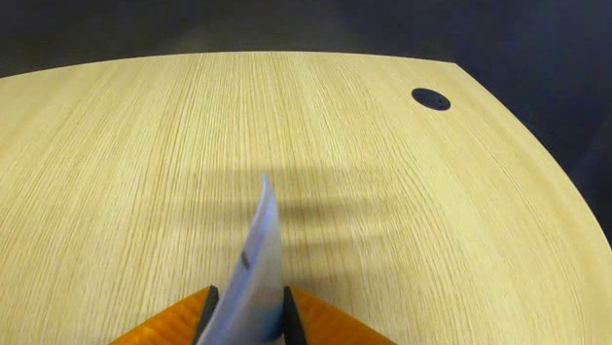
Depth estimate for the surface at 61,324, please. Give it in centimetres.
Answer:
13.6 centimetres
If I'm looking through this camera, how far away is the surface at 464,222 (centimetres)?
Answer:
24.9 centimetres
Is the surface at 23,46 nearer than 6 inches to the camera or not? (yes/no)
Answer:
no
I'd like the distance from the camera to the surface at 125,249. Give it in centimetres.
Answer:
19.1 centimetres
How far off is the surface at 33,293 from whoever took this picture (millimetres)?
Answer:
144 millimetres
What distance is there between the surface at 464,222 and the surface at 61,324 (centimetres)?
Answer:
32.4 centimetres
